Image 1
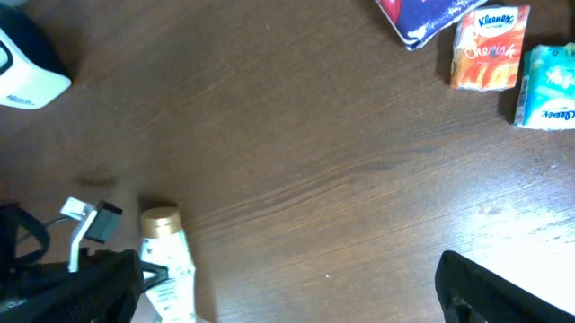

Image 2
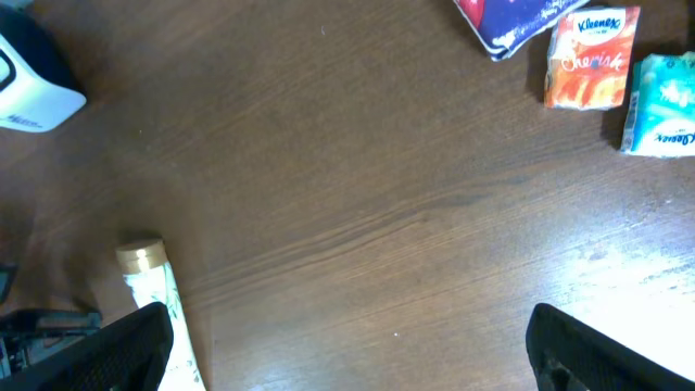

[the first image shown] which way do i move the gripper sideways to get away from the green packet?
left
